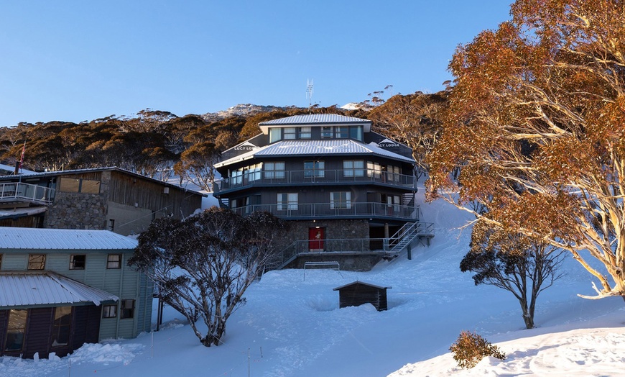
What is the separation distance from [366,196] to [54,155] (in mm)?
41141

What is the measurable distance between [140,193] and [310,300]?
19.5m

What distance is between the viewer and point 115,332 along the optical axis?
75.3ft

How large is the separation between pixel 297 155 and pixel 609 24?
27151 mm

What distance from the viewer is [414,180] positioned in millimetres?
41062

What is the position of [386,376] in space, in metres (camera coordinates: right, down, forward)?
(2.25, 5.74, 14.54)

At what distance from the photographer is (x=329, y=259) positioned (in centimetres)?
3462

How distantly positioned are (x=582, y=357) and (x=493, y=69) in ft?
24.1

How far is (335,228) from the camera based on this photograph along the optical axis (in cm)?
3591

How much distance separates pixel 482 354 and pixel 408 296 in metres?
15.3

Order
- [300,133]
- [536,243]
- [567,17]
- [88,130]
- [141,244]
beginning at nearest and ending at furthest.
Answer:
[567,17] → [536,243] → [141,244] → [300,133] → [88,130]

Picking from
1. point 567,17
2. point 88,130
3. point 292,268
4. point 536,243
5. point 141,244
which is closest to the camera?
point 567,17

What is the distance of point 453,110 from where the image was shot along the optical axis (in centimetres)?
1452

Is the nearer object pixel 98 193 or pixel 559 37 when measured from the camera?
pixel 559 37

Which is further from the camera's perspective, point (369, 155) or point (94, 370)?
point (369, 155)

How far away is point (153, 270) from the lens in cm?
2112

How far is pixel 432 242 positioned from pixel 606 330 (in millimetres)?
23824

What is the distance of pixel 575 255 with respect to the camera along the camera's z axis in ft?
43.0

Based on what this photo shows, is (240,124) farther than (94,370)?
Yes

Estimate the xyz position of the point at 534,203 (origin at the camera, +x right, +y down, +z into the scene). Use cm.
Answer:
(554, 37, 1186)

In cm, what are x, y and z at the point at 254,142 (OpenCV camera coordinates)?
(-521, -418, 4288)

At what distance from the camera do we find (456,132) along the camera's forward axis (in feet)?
45.5

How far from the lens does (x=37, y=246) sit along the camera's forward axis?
2202 centimetres
